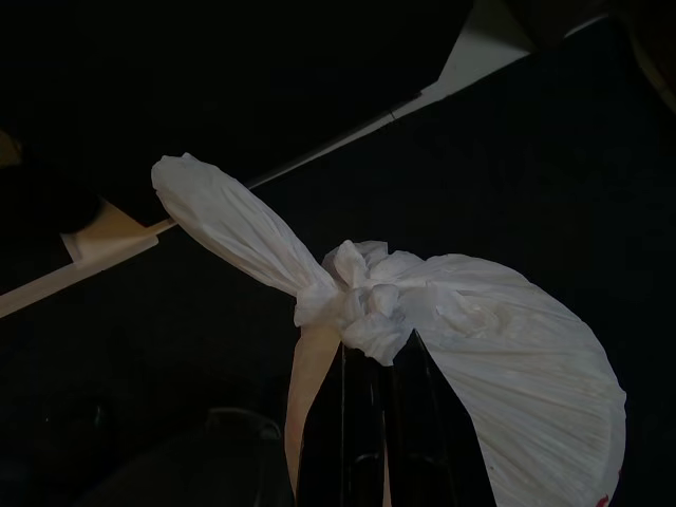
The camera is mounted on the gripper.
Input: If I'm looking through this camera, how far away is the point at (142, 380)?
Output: About 593 millimetres
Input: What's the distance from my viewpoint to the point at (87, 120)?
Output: About 335 millimetres
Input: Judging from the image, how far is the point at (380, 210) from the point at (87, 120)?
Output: About 408 millimetres
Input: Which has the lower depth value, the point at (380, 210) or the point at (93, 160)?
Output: The point at (93, 160)
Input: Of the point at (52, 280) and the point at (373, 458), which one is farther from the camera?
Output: The point at (52, 280)
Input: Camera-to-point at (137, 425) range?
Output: About 580 millimetres
